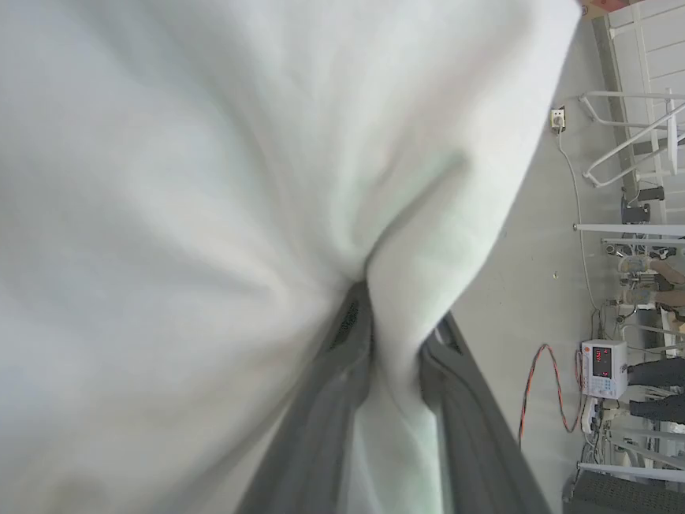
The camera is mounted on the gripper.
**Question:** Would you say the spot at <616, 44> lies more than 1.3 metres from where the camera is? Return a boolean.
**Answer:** True

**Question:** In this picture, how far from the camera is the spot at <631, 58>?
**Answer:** 2.4 metres.

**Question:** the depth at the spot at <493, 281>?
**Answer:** 1.3 metres.

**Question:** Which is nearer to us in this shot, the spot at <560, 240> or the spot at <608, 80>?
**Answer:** The spot at <560, 240>.

